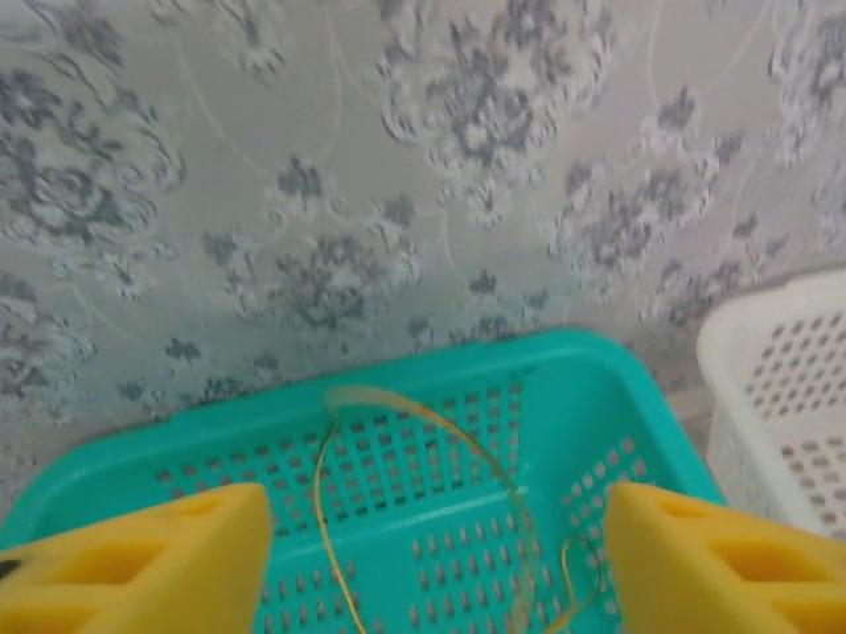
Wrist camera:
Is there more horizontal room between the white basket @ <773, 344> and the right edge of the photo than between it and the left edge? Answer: No
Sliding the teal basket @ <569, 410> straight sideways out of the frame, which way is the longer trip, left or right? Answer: Left
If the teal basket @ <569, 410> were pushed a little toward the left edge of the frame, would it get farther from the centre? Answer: No
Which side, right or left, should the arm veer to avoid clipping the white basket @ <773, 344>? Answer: Left
